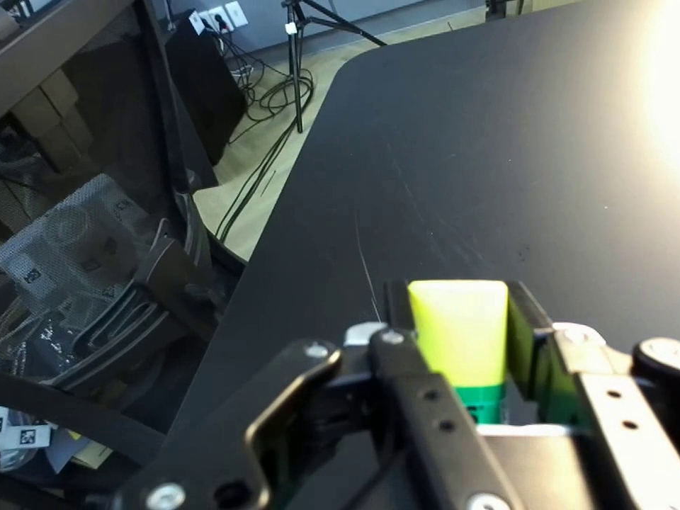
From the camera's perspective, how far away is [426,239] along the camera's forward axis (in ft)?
1.547

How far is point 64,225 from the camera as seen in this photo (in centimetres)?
68.4

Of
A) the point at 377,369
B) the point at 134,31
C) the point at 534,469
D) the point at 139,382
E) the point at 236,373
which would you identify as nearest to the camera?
the point at 534,469

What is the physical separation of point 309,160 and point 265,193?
145.1 cm

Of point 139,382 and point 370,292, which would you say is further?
point 139,382

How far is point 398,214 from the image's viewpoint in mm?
508

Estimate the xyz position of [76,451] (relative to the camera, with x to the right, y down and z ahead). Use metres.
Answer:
(-0.384, 0.288, 0.777)

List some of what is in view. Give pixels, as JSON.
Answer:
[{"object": "dark mesh chair", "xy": [83, 233]}]

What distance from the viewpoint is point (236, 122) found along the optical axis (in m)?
2.501

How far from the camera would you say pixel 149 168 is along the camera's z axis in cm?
80.4

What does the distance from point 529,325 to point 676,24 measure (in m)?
0.583

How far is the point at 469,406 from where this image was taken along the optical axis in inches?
5.73

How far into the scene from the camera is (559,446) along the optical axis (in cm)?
9.1

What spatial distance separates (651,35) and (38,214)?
780 mm

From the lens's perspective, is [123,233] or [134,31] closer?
[134,31]

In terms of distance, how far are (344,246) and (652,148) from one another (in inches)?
11.33

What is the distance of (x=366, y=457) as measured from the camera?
355 mm

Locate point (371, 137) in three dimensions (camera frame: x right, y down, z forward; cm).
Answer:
(3.8, -14.1, 61.9)
